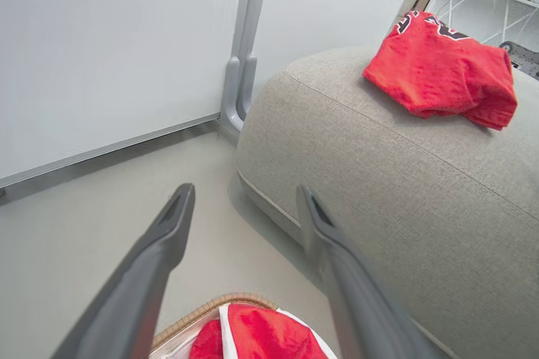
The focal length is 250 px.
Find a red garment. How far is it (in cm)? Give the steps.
Position in the image: (441, 78)
Edges: (381, 44), (515, 109)
Size in the image = sqrt((515 - 381)^2 + (109 - 44)^2) = 149 px
True size: about 17.8 cm
Depth = focal length * true size / size in the image = 250 * 17.8 / 149 = 29.9 cm
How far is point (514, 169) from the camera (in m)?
0.275
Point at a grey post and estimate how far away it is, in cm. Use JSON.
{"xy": [240, 68], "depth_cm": 68.1}
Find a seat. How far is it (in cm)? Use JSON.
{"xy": [372, 170], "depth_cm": 32.6}
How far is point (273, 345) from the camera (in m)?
0.252
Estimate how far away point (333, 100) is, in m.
0.356
